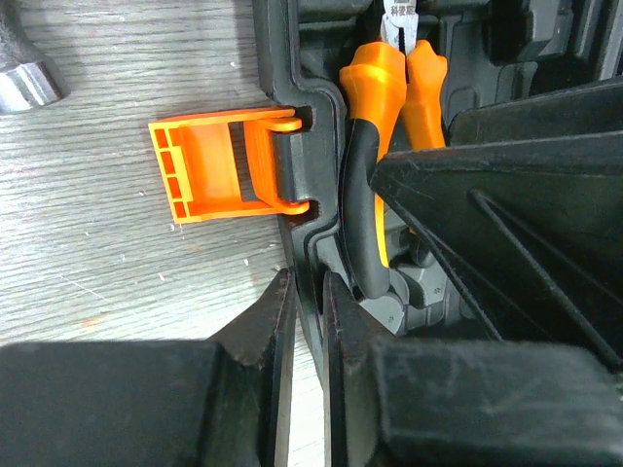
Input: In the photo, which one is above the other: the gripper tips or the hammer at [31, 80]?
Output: the hammer at [31, 80]
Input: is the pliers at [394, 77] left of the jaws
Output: nope
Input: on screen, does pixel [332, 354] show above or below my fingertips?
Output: below
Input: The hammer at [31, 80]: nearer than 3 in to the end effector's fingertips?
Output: nope
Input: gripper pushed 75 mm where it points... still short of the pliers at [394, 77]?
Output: nope
